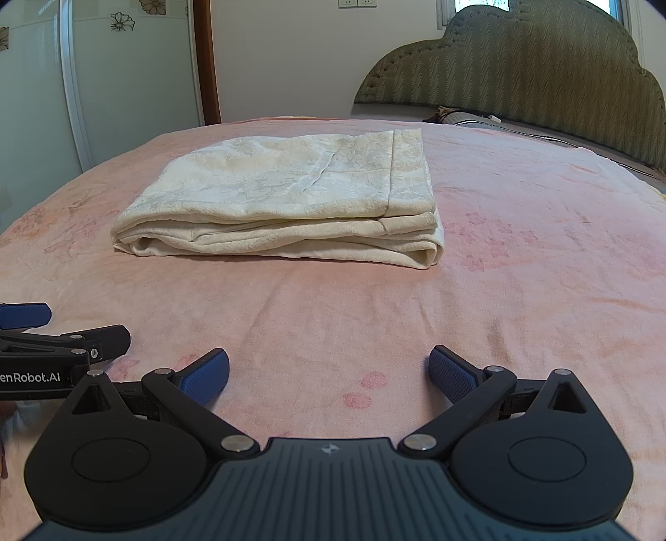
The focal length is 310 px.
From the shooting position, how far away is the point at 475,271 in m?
0.195

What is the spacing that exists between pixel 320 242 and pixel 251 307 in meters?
0.064

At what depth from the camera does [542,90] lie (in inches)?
37.59

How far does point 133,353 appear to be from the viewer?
0.471 feet

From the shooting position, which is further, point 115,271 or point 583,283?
point 115,271

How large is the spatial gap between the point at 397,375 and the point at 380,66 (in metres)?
1.371

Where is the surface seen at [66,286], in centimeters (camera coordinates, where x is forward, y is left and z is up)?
(19.1, 22.3, -0.6)

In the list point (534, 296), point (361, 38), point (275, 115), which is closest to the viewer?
point (534, 296)

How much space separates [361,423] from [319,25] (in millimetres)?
1509

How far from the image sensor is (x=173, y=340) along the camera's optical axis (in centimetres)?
15.3

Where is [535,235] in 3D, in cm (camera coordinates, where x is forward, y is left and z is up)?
(23.0, -17.7, 3.8)

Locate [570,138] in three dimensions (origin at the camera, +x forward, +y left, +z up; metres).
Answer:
(1.038, -1.118, 0.662)

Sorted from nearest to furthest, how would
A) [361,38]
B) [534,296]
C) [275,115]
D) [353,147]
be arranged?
[534,296]
[353,147]
[361,38]
[275,115]

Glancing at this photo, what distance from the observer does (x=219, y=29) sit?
109.5 centimetres

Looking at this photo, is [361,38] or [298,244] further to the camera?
[361,38]

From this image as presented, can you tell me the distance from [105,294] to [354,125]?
0.539m

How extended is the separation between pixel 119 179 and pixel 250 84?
1.196m

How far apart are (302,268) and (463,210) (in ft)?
0.533

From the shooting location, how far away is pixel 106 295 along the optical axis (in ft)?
0.595

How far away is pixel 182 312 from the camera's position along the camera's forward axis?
169 millimetres

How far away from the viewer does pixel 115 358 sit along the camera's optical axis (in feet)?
0.434

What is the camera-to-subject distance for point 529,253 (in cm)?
21.0
